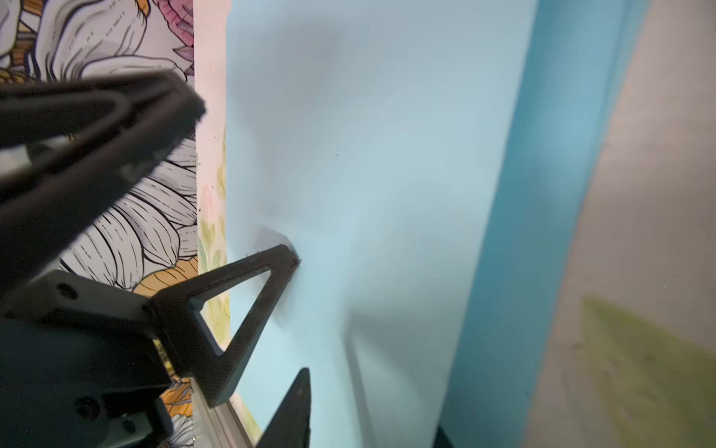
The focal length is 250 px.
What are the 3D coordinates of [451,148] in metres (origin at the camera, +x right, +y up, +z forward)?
(0.028, 0.022, 0.069)

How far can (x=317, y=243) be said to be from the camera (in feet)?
0.397

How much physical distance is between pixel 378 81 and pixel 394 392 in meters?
0.108

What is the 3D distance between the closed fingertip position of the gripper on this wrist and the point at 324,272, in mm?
45

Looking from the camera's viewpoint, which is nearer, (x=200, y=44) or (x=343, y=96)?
(x=343, y=96)

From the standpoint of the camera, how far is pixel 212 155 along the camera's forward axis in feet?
0.796

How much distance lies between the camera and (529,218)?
62 mm

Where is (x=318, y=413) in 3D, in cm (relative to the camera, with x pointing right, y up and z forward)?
(-1.9, -9.6, 14.3)

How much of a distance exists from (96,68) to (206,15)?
165 mm

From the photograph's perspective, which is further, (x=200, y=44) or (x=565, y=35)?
(x=200, y=44)

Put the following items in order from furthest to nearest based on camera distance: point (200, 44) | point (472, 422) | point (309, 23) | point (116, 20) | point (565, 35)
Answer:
point (116, 20) > point (200, 44) > point (309, 23) > point (472, 422) > point (565, 35)

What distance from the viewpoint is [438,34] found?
0.068m

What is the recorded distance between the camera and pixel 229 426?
0.259 m

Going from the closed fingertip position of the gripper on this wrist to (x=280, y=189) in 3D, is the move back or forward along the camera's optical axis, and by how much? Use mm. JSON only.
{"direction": "forward", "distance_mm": 45}

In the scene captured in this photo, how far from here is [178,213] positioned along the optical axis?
1.160ft

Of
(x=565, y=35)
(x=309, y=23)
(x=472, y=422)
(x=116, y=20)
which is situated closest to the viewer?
(x=565, y=35)

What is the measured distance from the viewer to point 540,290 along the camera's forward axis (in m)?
0.063

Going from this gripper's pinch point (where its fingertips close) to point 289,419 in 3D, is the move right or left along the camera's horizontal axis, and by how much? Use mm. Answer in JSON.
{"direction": "left", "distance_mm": 18}

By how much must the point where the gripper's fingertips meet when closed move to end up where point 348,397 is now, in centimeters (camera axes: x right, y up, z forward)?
(-0.2, -2.3, 2.7)

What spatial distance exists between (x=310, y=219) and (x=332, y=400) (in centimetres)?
8.9

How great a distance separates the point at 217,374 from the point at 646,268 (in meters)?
0.158

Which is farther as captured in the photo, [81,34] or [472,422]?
[81,34]

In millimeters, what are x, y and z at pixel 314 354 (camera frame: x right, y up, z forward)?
(-20, -62, 139)

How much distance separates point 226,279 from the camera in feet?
0.461

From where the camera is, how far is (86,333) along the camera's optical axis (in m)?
0.098

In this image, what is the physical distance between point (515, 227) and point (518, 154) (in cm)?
1.7

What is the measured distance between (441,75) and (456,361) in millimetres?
80
